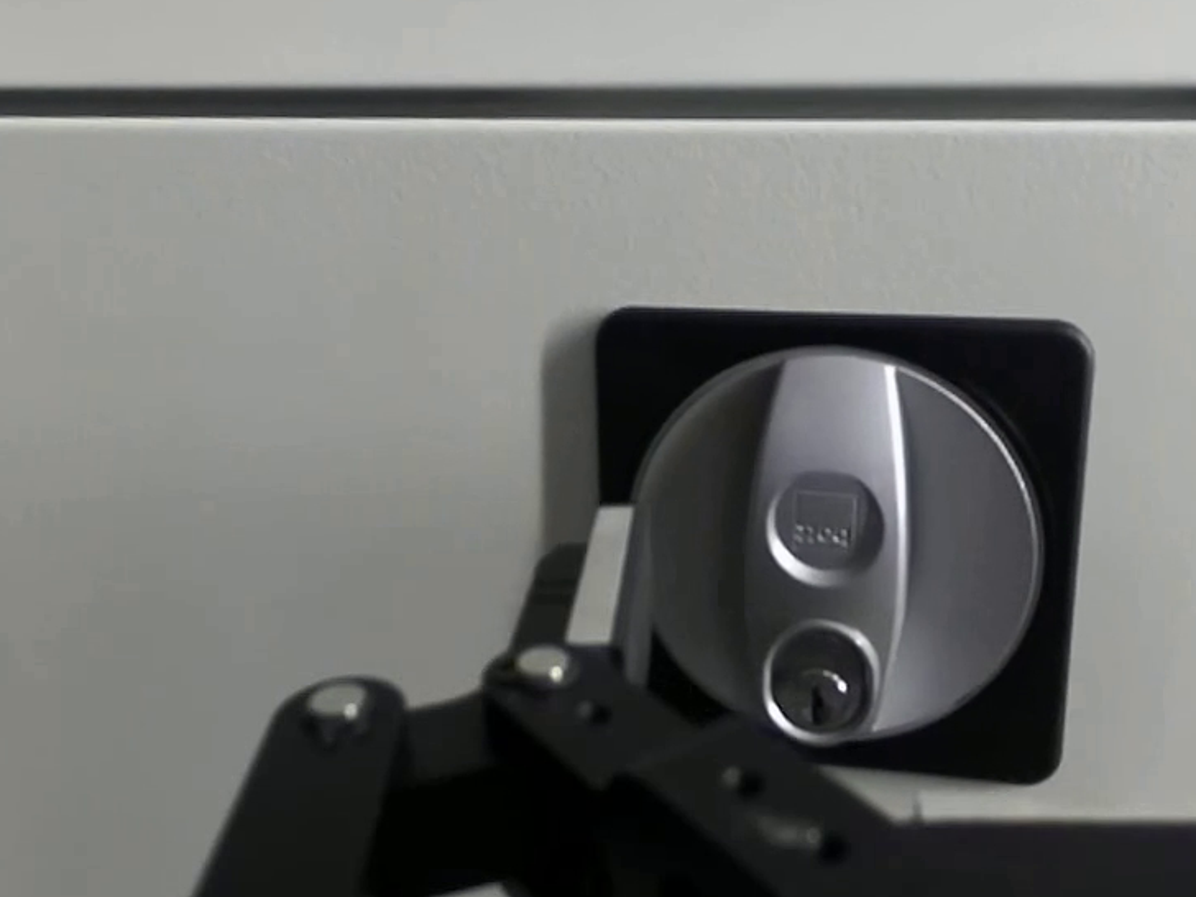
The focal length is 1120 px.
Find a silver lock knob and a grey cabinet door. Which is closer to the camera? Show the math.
Silver lock knob: pixel (843, 547), depth ≈ 20.7 cm
Grey cabinet door: pixel (235, 375), depth ≈ 23.8 cm
Depths: 20.7 < 23.8
Closer to the camera: silver lock knob
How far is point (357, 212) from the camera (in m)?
0.23
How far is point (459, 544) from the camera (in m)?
0.24
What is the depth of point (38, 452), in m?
0.25
